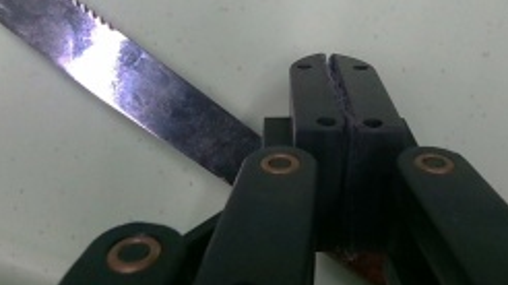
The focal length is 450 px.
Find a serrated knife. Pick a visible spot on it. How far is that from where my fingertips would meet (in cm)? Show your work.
Where the fingertips would meet: at (337, 119), depth ≈ 11.2 cm
Serrated knife: at (77, 50), depth ≈ 10.6 cm
Forward = object depth - fingertip depth = 10.6 - 11.2 = -0.6 cm
Right of the fingertips ≈ -6.2 cm
Down from the fingertips ≈ -1.7 cm
Straight-line distance = √(forward² + right² + down²) = √((-0.6)² + (-6.2)² + (-1.7)²) = 6.5 cm
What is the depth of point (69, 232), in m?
0.103
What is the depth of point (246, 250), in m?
0.057
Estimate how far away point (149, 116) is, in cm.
10.6
